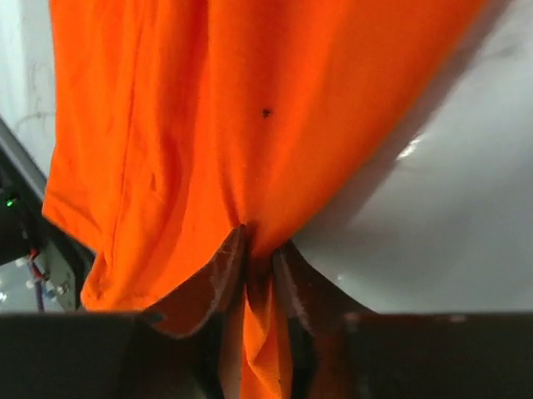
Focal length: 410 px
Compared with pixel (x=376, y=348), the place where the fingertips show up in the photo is higher.
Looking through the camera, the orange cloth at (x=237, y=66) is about 5.1in away.
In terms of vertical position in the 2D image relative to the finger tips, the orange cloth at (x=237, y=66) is further up.
